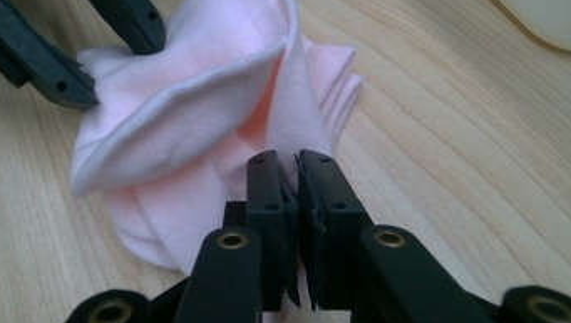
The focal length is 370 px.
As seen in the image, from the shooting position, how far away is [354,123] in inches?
5.44

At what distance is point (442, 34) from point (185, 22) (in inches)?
4.65

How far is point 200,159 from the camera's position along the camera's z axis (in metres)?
0.100

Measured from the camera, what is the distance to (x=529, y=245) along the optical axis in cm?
12.4

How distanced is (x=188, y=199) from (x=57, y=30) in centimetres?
10.8

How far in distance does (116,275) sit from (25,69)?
67 millimetres

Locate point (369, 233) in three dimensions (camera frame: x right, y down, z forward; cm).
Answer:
(1.5, 1.3, 6.6)

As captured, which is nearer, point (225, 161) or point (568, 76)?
point (225, 161)

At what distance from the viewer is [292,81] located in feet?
0.330

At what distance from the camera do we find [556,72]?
0.163 meters

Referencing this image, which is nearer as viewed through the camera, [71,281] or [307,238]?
[307,238]

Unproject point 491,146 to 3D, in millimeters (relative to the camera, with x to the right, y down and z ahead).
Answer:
(77, -6, 142)

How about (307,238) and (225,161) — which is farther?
(225,161)

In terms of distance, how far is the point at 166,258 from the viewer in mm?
93

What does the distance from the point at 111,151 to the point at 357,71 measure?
0.340 feet

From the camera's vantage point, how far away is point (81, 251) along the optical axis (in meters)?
0.106

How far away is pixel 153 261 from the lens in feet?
0.304

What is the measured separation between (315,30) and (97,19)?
95 millimetres

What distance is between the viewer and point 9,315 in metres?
0.096

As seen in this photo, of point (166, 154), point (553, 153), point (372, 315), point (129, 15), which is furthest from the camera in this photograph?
point (553, 153)

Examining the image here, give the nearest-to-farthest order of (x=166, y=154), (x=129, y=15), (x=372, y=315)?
(x=372, y=315), (x=166, y=154), (x=129, y=15)

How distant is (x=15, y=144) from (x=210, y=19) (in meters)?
0.083

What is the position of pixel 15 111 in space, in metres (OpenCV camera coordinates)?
(-0.099, -0.018, 0.125)
